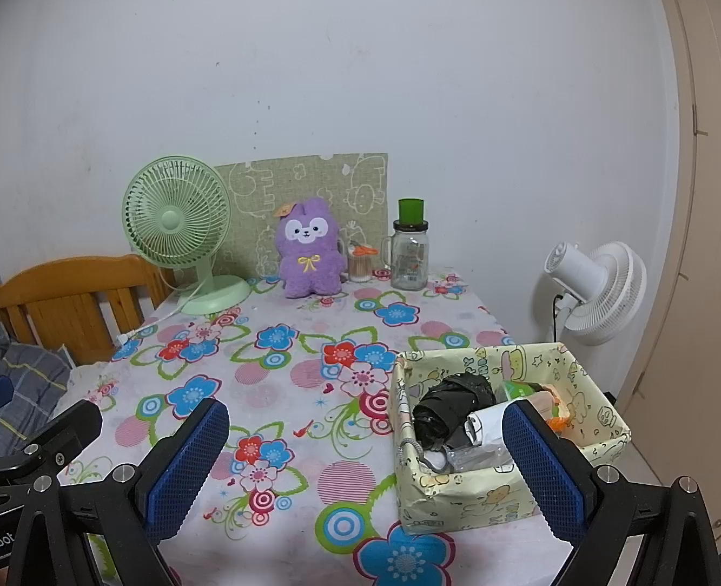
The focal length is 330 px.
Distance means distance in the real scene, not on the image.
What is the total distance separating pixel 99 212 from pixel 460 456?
0.979 meters

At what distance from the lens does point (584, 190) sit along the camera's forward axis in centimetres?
77.3

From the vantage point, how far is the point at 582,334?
0.698 metres

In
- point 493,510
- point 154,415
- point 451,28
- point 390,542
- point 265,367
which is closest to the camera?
point 493,510

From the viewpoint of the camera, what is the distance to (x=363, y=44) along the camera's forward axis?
1.987ft

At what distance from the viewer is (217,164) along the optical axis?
27.22 inches

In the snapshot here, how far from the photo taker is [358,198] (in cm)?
75.8

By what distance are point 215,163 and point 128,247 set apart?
0.339 meters

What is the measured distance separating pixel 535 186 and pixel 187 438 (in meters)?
0.915

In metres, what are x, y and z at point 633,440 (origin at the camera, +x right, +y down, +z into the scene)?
(1.171, 0.616, 0.960)

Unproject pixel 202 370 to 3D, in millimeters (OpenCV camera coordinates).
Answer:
(-244, 117, 464)

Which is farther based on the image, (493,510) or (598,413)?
(598,413)

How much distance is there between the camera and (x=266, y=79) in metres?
0.623

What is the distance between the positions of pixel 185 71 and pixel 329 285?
0.632 meters

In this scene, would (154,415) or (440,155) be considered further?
(440,155)

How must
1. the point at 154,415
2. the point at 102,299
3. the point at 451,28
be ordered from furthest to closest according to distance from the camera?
the point at 102,299 → the point at 451,28 → the point at 154,415

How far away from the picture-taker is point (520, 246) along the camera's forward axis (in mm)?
831

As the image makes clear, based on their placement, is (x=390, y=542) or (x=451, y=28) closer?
(x=390, y=542)

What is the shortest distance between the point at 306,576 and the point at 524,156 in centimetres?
91.8

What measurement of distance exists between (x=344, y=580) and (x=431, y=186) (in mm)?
765

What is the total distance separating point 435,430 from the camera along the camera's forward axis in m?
0.244

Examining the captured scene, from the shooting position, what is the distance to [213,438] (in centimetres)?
9.2

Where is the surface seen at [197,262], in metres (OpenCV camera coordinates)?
(-0.314, -0.061, 0.590)
